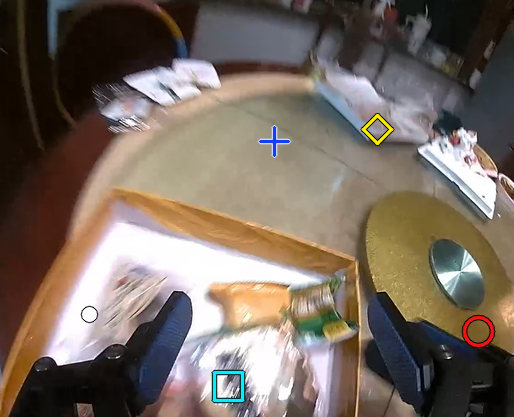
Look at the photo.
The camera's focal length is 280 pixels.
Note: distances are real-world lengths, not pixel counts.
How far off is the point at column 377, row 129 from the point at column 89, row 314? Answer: 21.6 inches.
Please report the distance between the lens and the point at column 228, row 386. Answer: 5.4 inches.
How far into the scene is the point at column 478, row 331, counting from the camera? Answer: 10.1 inches.
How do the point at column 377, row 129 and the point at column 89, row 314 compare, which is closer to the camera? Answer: The point at column 89, row 314.
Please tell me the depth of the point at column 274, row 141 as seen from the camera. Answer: 17.8 inches.
